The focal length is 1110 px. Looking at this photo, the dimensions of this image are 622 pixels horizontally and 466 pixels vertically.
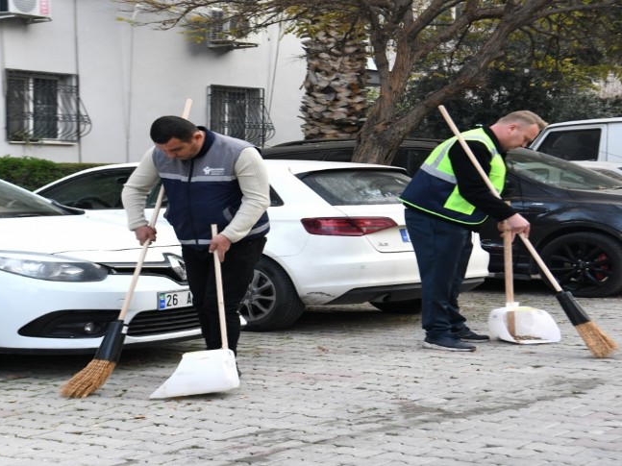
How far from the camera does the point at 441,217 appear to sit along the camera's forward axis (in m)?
7.69

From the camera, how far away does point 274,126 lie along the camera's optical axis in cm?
2040

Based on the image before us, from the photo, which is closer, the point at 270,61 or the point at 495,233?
the point at 495,233

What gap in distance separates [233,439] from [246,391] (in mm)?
1185

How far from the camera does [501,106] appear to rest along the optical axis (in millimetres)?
24777

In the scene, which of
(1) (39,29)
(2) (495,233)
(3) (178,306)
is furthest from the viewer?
(1) (39,29)

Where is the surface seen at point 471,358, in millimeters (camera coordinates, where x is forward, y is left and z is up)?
(7432, -1075, -843)

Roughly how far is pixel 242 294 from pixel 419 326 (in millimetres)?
2977

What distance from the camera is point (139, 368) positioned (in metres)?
7.19

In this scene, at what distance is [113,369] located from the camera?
23.0ft

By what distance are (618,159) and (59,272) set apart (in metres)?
11.8

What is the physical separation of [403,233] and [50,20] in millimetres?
9617

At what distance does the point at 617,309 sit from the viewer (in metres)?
10.1

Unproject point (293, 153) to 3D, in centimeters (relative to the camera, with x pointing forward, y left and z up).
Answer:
(1194, 19, 86)

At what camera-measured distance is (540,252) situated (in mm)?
11183

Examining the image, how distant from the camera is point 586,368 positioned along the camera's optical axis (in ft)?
22.8

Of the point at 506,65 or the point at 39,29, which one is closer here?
the point at 39,29

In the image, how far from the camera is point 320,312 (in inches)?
404

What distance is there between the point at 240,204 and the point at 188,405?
121 cm

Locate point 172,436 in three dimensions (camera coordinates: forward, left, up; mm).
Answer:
(5313, 660, -972)

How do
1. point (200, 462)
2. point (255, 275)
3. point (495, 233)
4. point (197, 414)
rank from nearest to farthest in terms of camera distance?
point (200, 462)
point (197, 414)
point (255, 275)
point (495, 233)

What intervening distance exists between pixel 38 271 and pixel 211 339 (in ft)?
3.57

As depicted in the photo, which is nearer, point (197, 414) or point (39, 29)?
point (197, 414)
